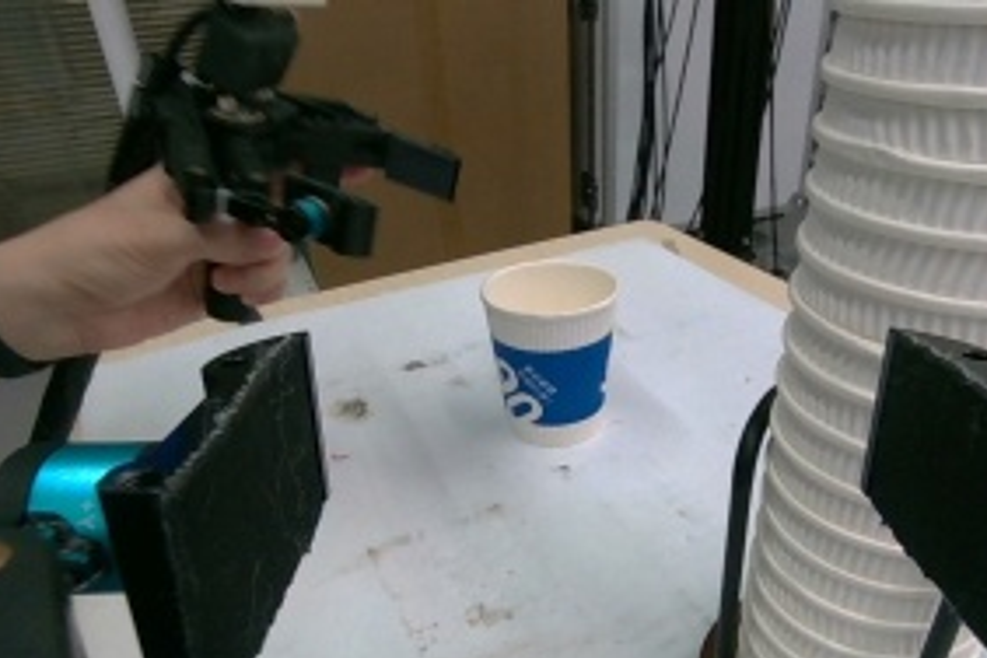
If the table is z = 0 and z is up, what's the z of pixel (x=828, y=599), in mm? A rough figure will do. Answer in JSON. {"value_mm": 88}
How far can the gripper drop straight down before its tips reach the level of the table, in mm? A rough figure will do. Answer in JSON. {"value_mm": 192}
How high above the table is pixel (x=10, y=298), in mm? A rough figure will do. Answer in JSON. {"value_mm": 136}
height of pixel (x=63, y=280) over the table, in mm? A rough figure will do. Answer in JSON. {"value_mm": 141}
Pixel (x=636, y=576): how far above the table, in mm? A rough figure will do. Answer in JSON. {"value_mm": 0}
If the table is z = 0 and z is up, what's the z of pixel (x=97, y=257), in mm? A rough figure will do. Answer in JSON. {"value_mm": 149}
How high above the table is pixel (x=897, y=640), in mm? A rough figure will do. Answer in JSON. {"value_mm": 81}
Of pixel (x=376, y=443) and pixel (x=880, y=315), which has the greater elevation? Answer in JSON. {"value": "pixel (x=880, y=315)"}
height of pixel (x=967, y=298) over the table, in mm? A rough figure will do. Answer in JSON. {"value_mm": 188}
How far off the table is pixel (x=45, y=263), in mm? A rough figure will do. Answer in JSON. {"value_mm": 149}
